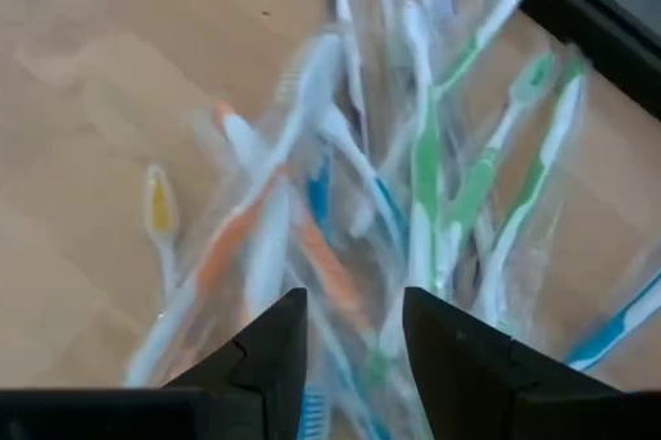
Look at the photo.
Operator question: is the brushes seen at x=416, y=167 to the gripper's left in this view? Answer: no
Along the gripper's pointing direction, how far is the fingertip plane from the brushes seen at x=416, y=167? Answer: around 80 millimetres
